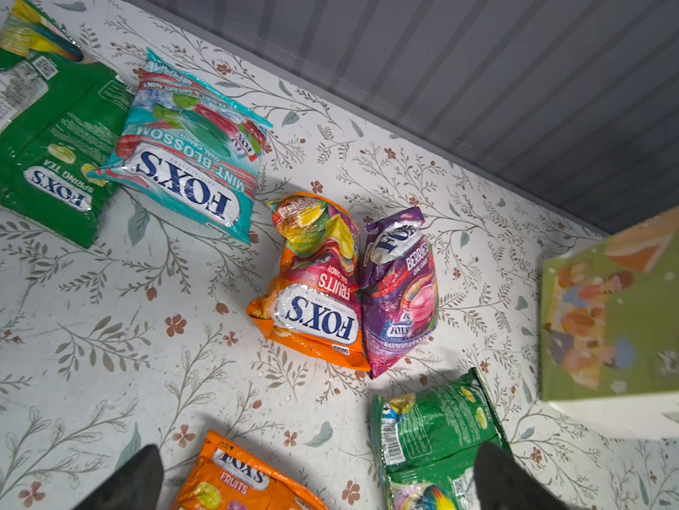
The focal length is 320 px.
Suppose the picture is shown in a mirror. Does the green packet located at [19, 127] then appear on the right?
Yes.

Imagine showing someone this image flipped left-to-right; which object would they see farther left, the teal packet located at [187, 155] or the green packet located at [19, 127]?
The teal packet.

